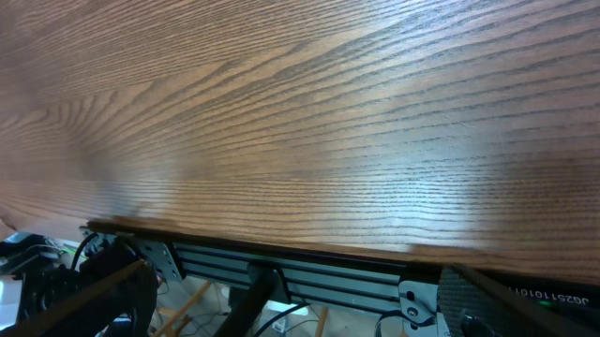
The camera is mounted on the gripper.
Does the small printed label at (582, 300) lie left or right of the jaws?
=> right
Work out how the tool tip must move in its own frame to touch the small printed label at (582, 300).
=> right: 0.196 m, down: 0.099 m and forward: 0.081 m
